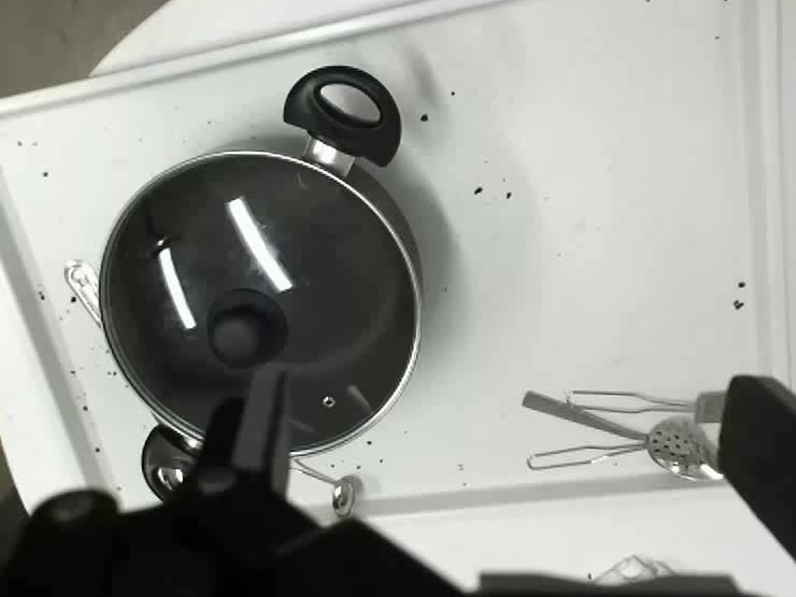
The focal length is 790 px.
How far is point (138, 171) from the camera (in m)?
0.675
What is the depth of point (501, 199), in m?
0.638
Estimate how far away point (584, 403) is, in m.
0.698
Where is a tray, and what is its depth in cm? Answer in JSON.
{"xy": [584, 183], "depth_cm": 62.2}
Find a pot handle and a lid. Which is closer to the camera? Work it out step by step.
Pot handle: pixel (359, 137), depth ≈ 52.9 cm
Lid: pixel (254, 271), depth ≈ 69.2 cm
Depths: 52.9 < 69.2
Answer: pot handle
